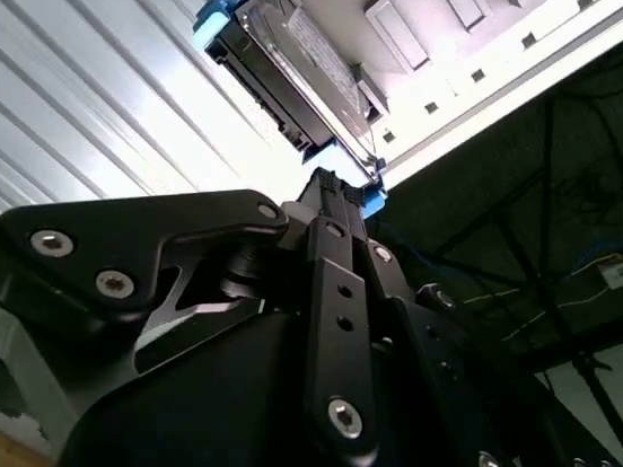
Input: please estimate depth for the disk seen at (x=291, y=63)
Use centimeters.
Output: 19.2 cm.
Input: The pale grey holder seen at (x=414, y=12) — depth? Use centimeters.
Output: 30.3 cm, roughly.
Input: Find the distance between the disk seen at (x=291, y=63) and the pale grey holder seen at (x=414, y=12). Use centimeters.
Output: 15.6 cm
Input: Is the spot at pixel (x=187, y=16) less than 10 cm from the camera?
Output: nope
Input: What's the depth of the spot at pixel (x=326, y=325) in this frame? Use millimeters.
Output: The camera is 81 mm from the spot at pixel (x=326, y=325).
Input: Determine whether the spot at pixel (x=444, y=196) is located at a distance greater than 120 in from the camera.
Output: nope
